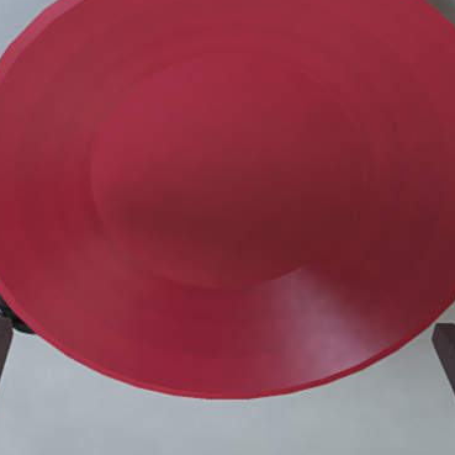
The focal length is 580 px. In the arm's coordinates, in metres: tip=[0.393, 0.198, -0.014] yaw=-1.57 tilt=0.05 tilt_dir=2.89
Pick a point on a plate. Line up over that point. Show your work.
Plate: pixel (234, 169)
Spot straight below the gripper: (213, 197)
Gap right in the picture ≈ 0.006 m
Gap up in the picture ≈ 0.010 m
Picture right, in the arm's axes = (cos(yaw), sin(yaw)) = (cos(-1.57), sin(-1.57)) = (0.001, -1.000)
Picture up, in the arm's axes = (-sin(yaw), cos(yaw)) = (1.000, 0.001)
Move = gap right × picture right + gap up × picture up = 0.006 × (0.001, -1.000) + 0.010 × (1.000, 0.001) = (0.010, -0.006) m
Goal = tip + move = (0.393, 0.198) + (0.010, -0.006) = (0.403, 0.192) m
Length of the move = √(0.010² + (-0.006)²) = 0.012 m
Lined up to begin with (within 0.02 m)? 0.012 < 0.02, so yes
